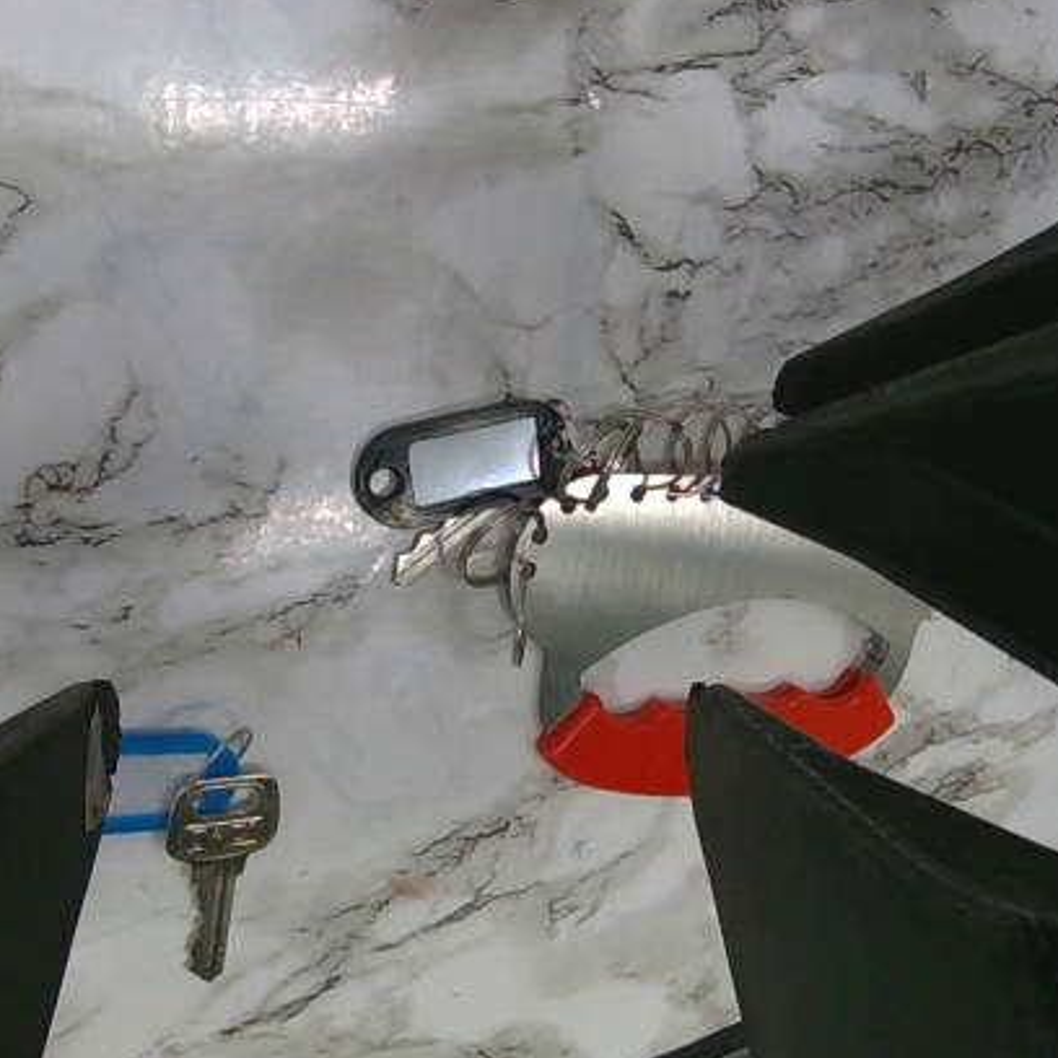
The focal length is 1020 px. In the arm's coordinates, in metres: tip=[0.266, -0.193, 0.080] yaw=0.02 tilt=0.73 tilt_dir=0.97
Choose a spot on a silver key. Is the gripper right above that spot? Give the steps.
Silver key: pixel (211, 841)
Spot straight below the gripper: (258, 585)
Offset right in the image ≈ -0.014 m
Offset up in the image ≈ -0.055 m
Image right, in the arm's axes = (cos(yaw), sin(yaw)) = (cos(0.02), sin(0.02)) = (1.000, 0.020)
Image up, in the arm's axes = (-sin(yaw), cos(yaw)) = (-0.020, 1.000)
Move = offset right × image right + offset up × image up = -0.014 × (1.000, 0.020) + (-0.055) × (-0.020, 1.000) = (-0.013, -0.055) m
Goal = tip + move = (0.266, -0.193) + (-0.013, -0.055) = (0.253, -0.248) m
Length of the move = √((-0.013)² + (-0.055)²) = 0.057 m
Lined up (within 0.02 m)? 0.057 ≥ 0.02, so no
